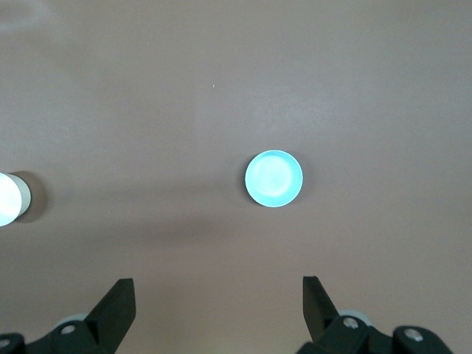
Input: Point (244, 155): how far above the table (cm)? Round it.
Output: 0
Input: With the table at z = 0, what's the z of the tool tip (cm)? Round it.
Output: 48
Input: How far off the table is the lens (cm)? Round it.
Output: 64
